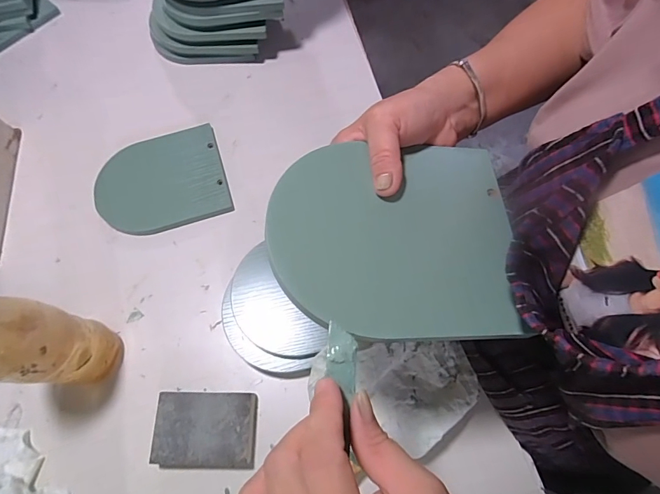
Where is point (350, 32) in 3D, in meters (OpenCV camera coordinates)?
(0.034, -0.354, 0.650)

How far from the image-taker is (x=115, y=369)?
0.45m

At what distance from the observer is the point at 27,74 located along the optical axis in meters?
0.63

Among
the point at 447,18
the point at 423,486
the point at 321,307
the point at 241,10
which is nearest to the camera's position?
the point at 423,486

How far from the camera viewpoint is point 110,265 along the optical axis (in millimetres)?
504

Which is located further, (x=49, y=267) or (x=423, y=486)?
(x=49, y=267)

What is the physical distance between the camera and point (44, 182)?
0.54 meters

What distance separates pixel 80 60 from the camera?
65.0 centimetres

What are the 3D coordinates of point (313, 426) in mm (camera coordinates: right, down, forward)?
(-8, 82, 181)

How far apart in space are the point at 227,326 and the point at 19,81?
0.54 m

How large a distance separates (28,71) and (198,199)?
0.39 meters

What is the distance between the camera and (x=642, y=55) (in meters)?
0.23

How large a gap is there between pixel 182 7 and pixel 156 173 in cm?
23.3

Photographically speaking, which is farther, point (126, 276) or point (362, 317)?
point (126, 276)

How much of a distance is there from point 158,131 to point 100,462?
431 mm

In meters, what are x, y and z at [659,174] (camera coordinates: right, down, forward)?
(0.177, -0.039, 0.212)

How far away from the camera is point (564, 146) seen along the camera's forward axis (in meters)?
0.25

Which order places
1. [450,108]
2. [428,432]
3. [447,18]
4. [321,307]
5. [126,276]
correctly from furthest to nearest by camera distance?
1. [447,18]
2. [126,276]
3. [428,432]
4. [450,108]
5. [321,307]

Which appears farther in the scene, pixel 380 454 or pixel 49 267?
pixel 49 267

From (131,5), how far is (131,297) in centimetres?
54.7

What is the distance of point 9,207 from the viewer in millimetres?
520

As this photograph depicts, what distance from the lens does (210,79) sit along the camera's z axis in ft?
2.06

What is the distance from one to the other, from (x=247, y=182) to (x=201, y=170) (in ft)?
0.21
